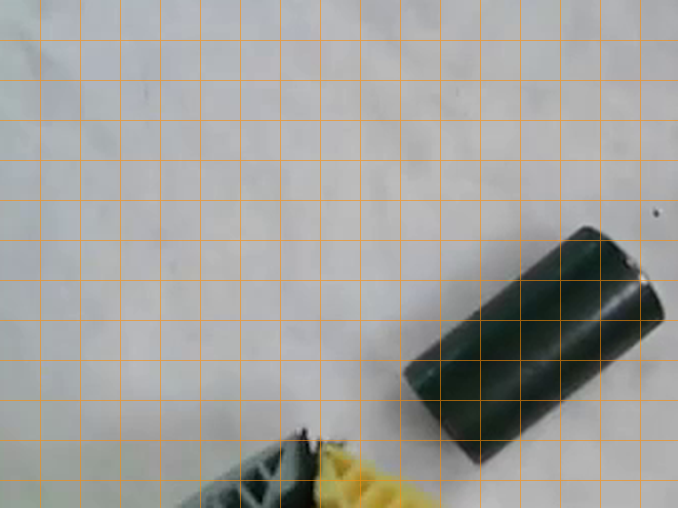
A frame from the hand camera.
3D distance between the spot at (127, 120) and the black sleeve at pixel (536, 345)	8.3 centimetres
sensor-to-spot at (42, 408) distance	16.0 centimetres
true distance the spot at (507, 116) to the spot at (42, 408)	9.5 centimetres
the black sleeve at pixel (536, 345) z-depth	13.6 centimetres
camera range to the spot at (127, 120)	16.6 centimetres
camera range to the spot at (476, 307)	15.0 centimetres
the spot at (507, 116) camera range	15.6 centimetres
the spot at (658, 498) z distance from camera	14.4 centimetres
